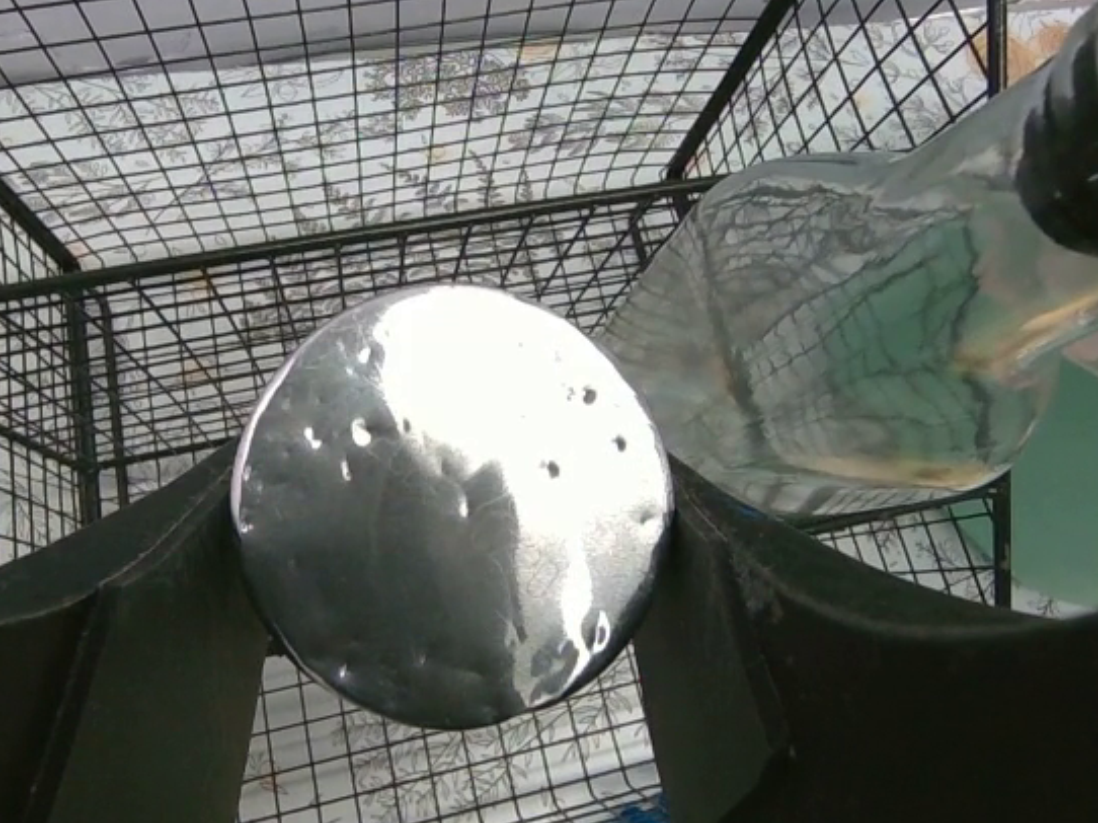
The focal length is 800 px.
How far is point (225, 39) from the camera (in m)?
0.370
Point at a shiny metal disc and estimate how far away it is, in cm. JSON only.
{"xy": [438, 444], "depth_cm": 10.0}
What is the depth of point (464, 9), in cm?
37.8
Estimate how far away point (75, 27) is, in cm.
34.8
